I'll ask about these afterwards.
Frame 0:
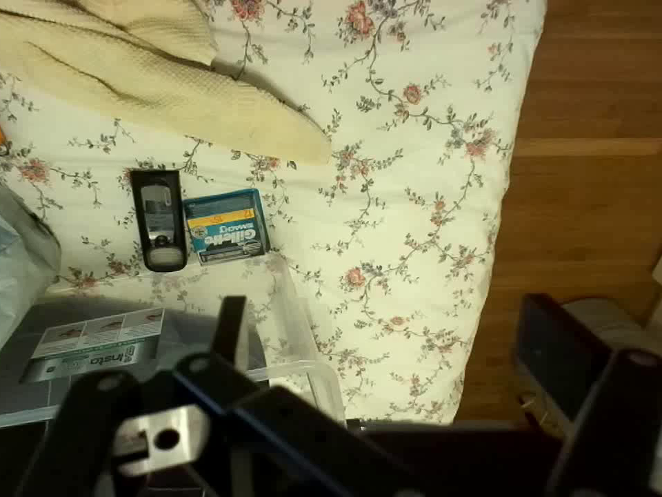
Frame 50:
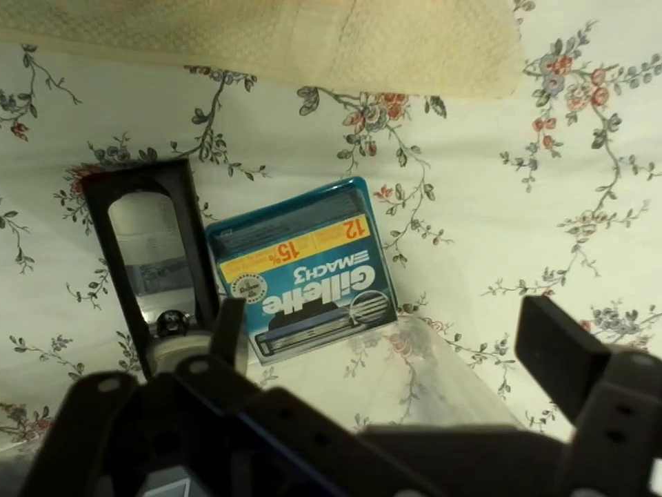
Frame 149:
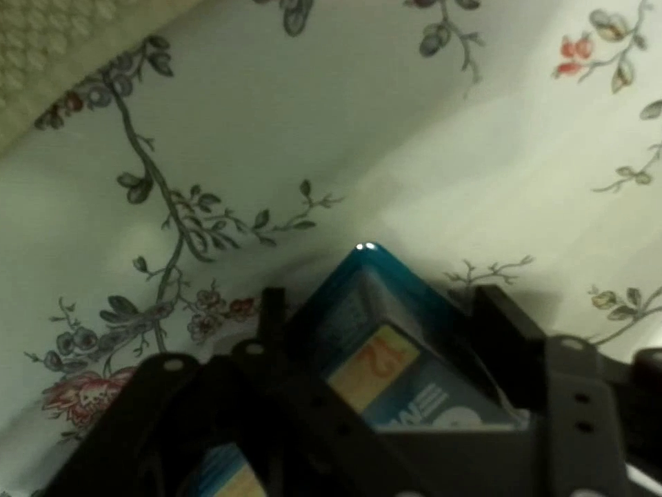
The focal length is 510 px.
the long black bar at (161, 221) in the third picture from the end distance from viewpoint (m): 0.658
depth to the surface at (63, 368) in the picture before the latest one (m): 0.327
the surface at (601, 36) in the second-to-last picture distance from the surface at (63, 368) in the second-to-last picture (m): 0.380
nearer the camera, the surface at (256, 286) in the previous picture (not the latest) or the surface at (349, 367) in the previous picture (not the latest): surface at (256, 286) in the previous picture (not the latest)
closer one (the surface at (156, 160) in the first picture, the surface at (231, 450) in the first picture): surface at (231, 450) in the first picture
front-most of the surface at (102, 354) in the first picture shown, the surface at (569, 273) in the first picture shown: surface at (102, 354) in the first picture shown
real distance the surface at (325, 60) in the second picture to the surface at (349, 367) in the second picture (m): 0.209
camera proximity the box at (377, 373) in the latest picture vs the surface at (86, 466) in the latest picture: surface at (86, 466) in the latest picture
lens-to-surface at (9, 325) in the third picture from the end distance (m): 0.533
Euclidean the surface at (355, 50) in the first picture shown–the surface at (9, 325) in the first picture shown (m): 0.493
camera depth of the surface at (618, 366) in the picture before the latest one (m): 0.121
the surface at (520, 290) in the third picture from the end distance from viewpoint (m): 1.939
